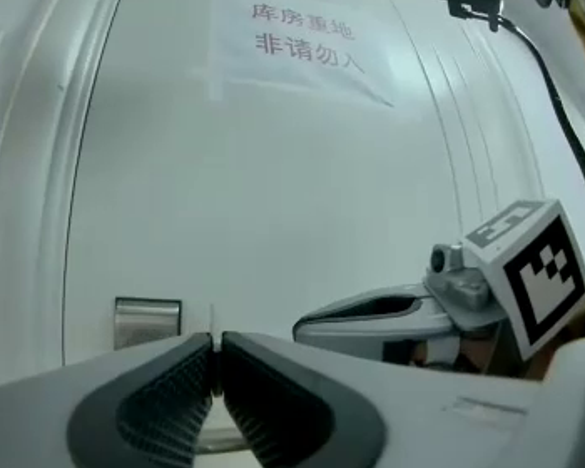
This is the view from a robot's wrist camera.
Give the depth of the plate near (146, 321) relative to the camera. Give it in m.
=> About 0.218 metres
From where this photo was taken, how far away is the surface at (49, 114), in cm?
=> About 18.8 centimetres
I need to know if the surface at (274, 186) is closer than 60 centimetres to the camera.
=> Yes
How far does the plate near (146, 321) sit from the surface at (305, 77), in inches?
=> About 15.6 inches
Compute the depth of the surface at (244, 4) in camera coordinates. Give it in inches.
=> About 13.8 inches
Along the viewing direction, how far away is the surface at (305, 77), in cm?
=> About 35.6 centimetres
